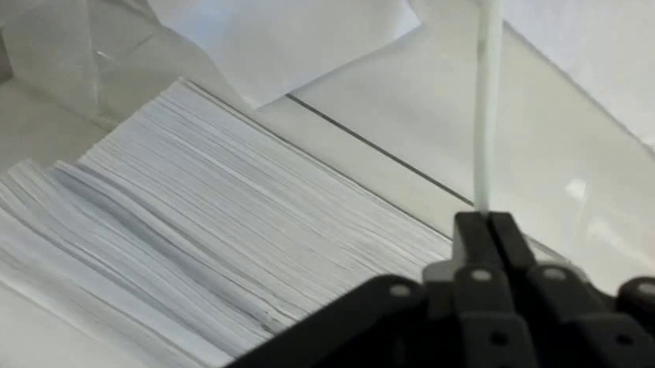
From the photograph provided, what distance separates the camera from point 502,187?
28.2cm

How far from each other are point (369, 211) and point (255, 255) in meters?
0.07

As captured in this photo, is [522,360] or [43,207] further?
[43,207]

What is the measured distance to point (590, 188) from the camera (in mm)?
257

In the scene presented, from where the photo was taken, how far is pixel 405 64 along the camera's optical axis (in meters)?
0.26

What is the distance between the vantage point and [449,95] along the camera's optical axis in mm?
261

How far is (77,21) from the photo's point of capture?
14.01 inches

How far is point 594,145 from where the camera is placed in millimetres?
241

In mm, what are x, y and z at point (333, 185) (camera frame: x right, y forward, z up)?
(4, 318, -1)

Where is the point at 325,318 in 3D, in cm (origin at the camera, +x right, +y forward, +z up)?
(0.0, 11.0, -2.6)

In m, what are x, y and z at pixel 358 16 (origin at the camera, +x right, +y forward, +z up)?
(0.014, 0.256, 0.074)

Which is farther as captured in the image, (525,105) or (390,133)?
(390,133)

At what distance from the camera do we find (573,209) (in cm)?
26.9

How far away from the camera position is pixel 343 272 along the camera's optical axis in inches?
11.32

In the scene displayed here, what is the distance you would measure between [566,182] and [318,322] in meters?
0.19

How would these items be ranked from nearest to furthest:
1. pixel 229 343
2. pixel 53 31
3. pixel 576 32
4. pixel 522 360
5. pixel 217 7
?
pixel 522 360 → pixel 576 32 → pixel 229 343 → pixel 217 7 → pixel 53 31

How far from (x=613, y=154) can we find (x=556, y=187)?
3.4 cm

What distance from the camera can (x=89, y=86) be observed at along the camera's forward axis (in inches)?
15.62

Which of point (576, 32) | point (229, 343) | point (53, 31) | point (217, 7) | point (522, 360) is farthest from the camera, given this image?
point (53, 31)

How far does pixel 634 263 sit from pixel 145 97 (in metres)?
0.30

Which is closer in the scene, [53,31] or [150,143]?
[150,143]

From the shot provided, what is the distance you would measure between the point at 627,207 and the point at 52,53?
0.36 metres

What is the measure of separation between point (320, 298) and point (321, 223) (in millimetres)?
43
